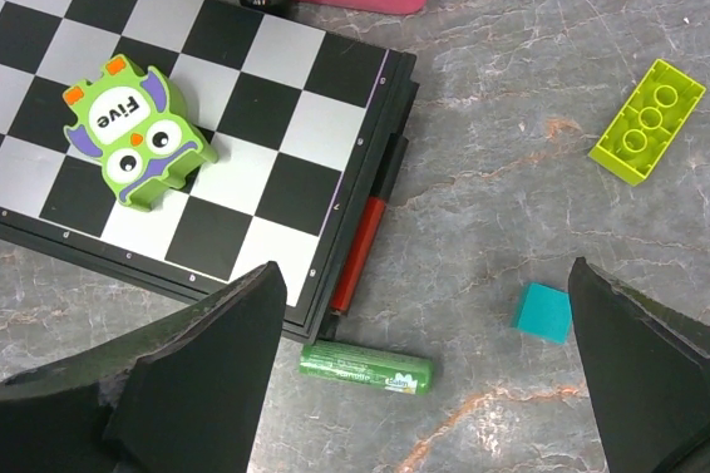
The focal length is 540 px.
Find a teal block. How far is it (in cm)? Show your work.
Pixel: (542, 313)
Edges: (538, 335), (554, 288)
Span in the image = √((554 - 538)² + (335 - 288)²) = 50 px
Actual span ≈ 2.5 cm
Depth = focal length · actual span / span in the image = 540 · 2.5 / 50 = 27.0 cm
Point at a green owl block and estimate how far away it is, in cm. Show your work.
Pixel: (133, 131)
Edges: (98, 79), (174, 187)
Span in the image = √((174 - 98)² + (187 - 79)²) = 132 px
Actual span ≈ 6.7 cm
Depth = focal length · actual span / span in the image = 540 · 6.7 / 132 = 27.4 cm
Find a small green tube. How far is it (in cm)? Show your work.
Pixel: (392, 372)
Edges: (302, 355), (430, 379)
Span in the image = √((430 - 302)² + (379 - 355)²) = 130 px
Actual span ≈ 6.7 cm
Depth = focal length · actual span / span in the image = 540 · 6.7 / 130 = 27.8 cm
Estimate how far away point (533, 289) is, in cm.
27.6
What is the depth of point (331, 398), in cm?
29.2
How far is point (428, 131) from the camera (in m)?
0.32
